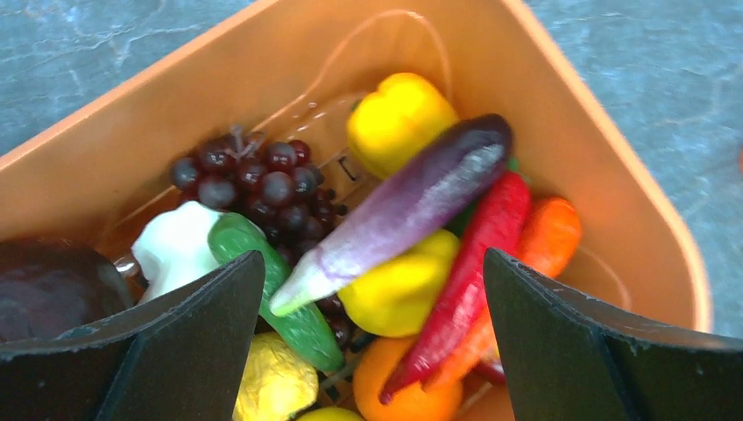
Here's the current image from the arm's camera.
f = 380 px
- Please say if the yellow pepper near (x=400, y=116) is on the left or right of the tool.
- right
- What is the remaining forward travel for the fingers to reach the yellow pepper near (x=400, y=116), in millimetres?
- 128 millimetres along the approach axis.
